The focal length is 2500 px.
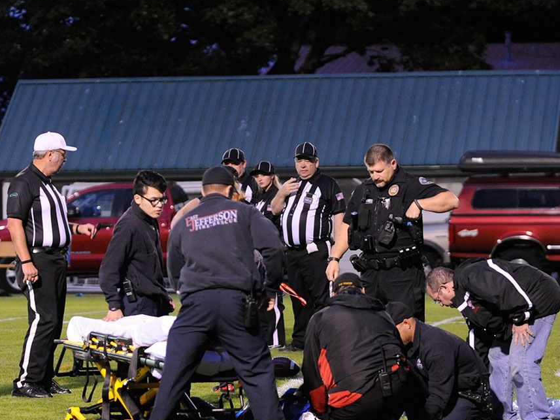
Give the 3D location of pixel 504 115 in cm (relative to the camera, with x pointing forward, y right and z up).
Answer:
(5306, 476, 201)

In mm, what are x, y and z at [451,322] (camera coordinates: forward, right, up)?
(33819, 2311, -1517)

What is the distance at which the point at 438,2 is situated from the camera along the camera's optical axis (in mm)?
66993

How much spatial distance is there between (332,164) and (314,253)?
26.7 meters

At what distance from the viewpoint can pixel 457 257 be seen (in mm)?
46471

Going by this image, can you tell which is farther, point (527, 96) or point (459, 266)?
point (527, 96)

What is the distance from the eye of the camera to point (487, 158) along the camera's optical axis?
1885 inches

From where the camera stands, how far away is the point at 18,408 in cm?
1935

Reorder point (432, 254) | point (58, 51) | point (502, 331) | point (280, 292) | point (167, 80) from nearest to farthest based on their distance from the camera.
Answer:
point (502, 331) < point (280, 292) < point (432, 254) < point (167, 80) < point (58, 51)

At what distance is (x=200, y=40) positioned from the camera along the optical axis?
7215 cm

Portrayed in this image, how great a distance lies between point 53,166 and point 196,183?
30.9 meters

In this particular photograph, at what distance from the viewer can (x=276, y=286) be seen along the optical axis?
18.0 metres

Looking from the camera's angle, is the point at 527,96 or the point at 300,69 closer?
the point at 527,96

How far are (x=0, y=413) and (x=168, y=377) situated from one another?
4332 millimetres

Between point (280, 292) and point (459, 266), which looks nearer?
point (459, 266)

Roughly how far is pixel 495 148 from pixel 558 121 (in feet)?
5.35

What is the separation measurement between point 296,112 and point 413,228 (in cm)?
3590

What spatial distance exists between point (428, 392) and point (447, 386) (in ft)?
0.44

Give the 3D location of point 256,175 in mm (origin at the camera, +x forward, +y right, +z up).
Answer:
(26589, -250, 368)

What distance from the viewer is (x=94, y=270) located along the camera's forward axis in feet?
149

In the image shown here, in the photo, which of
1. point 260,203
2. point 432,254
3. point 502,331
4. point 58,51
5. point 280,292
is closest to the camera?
point 502,331

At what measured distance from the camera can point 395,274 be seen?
19505 millimetres

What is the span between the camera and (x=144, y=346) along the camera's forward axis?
15.8m
